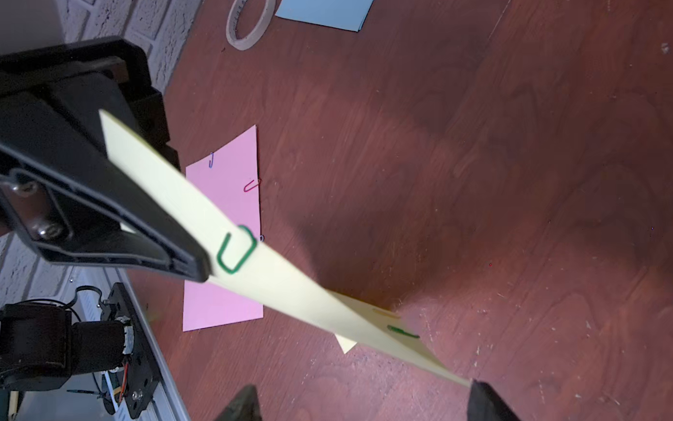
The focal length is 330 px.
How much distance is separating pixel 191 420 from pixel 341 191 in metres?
0.299

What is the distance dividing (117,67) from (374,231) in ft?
0.613

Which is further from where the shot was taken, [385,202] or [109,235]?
[385,202]

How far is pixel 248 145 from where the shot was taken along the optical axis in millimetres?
402

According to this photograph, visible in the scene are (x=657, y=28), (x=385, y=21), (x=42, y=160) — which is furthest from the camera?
(x=385, y=21)

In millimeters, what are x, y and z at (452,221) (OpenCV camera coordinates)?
(84, 7, 228)

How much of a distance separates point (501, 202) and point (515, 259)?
0.118 ft

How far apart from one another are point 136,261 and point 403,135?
0.202m

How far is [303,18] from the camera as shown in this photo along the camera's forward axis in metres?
0.379

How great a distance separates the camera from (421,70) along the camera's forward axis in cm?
26.8

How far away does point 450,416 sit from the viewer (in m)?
0.206

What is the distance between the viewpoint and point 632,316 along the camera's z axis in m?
0.157

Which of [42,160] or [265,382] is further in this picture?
[265,382]

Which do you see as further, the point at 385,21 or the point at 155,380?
the point at 155,380

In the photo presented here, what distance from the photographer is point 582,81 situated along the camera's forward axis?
0.191 metres

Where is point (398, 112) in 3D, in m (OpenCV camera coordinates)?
(0.053, -0.077, 0.275)

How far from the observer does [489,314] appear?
0.201m

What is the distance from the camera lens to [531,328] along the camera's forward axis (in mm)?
185

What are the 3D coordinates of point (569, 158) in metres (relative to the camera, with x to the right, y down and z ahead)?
(0.143, -0.030, 0.188)

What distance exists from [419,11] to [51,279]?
2.655 ft

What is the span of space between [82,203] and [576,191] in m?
0.249

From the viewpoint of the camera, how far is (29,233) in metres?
0.143

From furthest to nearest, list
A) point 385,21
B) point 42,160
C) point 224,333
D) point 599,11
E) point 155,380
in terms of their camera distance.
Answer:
point 155,380, point 224,333, point 385,21, point 599,11, point 42,160
